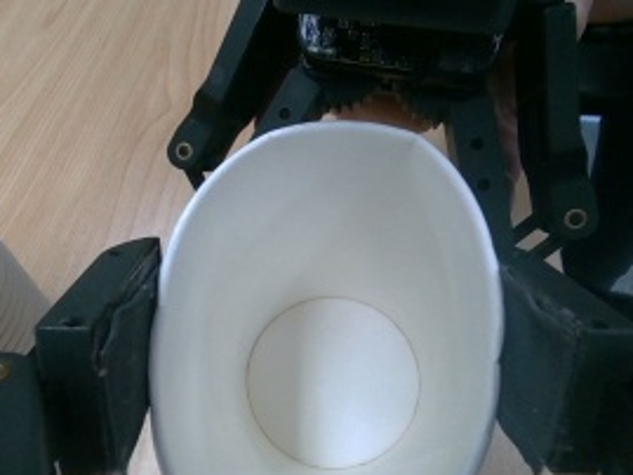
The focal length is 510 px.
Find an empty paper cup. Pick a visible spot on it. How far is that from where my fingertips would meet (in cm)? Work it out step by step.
Where the fingertips would meet: at (325, 316), depth ≈ 11.4 cm
Empty paper cup: at (330, 342), depth ≈ 13.0 cm
Ahead = object depth − fingertip depth = 13.0 − 11.4 = 1.6 cm
Right of the fingertips ≈ 0.3 cm
Down from the fingertips ≈ 0.8 cm
Total distance = √(ahead² + right² + down²) = √(1.6² + 0.3² + 0.8²) = 1.8 cm
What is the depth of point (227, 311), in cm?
11.6
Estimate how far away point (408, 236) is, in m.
0.11
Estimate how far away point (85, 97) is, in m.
0.32
